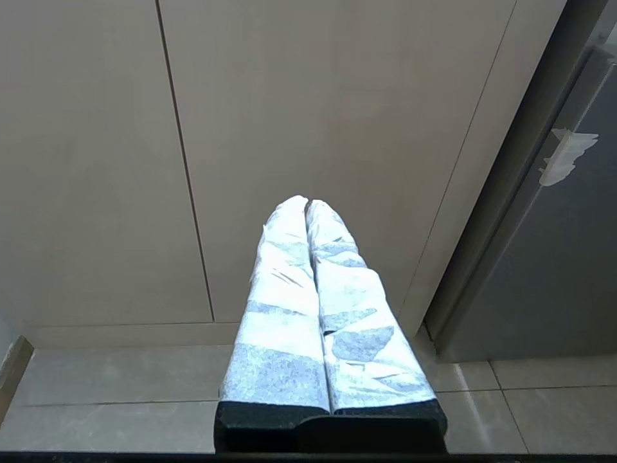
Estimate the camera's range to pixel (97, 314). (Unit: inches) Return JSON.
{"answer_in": 39.6}
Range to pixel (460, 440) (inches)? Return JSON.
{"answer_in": 39.5}
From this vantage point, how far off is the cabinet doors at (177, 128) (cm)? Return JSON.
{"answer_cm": 65.1}
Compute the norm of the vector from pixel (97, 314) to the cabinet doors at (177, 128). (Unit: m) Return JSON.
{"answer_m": 0.610}
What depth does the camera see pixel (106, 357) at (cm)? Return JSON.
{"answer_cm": 111.2}
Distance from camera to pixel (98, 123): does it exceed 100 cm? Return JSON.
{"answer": false}
